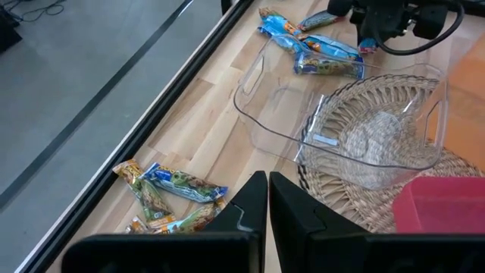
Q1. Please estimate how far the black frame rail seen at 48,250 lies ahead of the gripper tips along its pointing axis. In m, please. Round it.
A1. 0.17

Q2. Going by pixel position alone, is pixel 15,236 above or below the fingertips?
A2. below

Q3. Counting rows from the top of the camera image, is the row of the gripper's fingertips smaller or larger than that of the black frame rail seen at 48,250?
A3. smaller

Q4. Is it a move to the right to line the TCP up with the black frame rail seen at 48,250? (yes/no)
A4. no

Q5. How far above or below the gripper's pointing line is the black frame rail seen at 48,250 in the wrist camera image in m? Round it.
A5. down: 0.21

